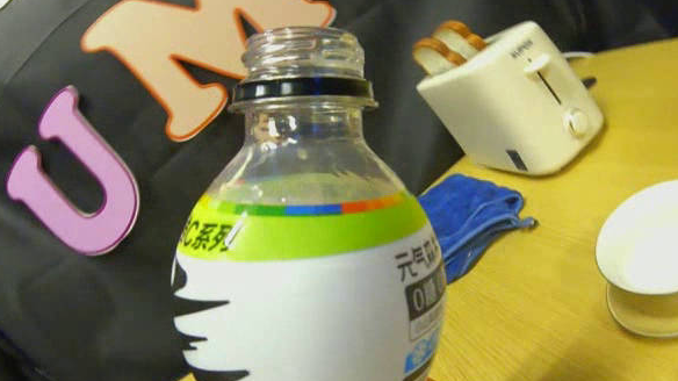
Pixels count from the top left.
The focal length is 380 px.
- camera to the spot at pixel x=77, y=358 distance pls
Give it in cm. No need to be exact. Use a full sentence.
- The estimated depth of the spot at pixel x=77, y=358 from the camera is 52 cm.
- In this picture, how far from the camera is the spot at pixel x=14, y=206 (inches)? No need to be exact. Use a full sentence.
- The spot at pixel x=14, y=206 appears at a camera distance of 20 in.
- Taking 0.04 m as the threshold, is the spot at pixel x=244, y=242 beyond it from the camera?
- Yes
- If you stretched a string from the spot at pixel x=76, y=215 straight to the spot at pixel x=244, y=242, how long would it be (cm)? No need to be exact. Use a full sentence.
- The real-world distance between the spot at pixel x=76, y=215 and the spot at pixel x=244, y=242 is approximately 65 cm.
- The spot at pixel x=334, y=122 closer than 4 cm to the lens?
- No
